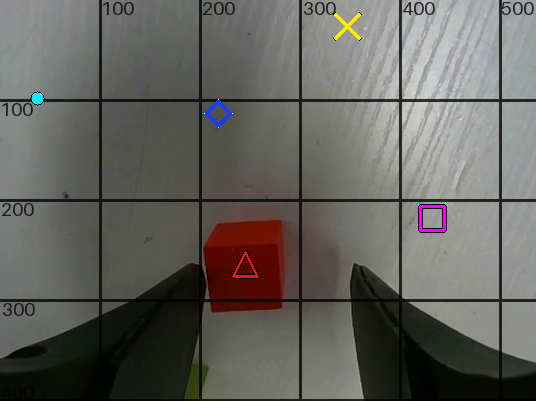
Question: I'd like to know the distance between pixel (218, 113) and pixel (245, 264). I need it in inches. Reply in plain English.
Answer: About 2.1 in, straight-line.

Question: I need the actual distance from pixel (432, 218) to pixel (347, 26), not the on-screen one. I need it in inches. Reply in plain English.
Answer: Estimated: 2.9 in.

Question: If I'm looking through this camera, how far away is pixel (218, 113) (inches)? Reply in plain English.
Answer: Roughly 6.2 in.

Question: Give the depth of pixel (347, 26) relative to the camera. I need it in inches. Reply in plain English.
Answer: Close to 5.8 in.

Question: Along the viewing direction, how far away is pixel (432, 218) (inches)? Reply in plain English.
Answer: Looks like 6.3 in.

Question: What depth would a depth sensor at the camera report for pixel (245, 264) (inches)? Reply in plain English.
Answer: Estimated at 5.7 in.

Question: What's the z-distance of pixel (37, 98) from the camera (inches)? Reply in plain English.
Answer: Its depth is about 6.3 in.

